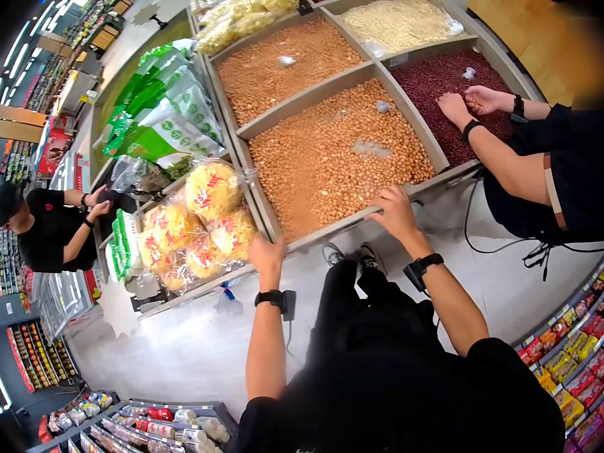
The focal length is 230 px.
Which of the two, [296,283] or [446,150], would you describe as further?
[296,283]

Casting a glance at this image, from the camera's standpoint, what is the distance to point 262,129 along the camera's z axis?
69.3 centimetres

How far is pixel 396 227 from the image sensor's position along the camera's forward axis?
47.6cm

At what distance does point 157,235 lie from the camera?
617 mm

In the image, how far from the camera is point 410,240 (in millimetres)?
463

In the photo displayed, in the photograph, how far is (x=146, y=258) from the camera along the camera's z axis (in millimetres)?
617

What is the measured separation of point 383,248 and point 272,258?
1.15 meters

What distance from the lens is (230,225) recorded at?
61.1 centimetres

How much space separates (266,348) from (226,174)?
0.42 metres

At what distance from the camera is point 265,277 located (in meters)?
0.51

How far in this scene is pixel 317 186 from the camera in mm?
658

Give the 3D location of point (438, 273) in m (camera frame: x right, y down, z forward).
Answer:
(0.265, 0.090, 0.391)

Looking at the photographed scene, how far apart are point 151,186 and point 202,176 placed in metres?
0.33

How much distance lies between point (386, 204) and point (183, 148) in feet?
1.82

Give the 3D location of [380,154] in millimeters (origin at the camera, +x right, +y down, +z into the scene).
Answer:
(228, -213, 637)

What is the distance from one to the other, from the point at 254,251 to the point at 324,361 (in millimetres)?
295

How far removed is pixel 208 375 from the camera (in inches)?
72.23

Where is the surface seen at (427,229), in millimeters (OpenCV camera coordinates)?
(775, 11, 1300)

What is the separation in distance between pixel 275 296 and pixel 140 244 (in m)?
0.49
